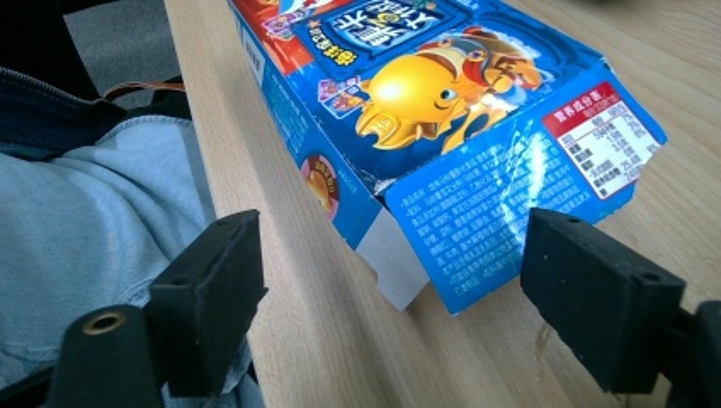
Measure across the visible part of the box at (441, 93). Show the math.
True size ≈ 10.7 cm
Endpoints: (307, 182), (544, 26)
Size in the image = √((544 − 307)² + (182 − 26)²) = 284 px
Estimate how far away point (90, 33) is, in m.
1.314
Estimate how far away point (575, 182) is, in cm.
11.0
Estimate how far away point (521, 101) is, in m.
0.118
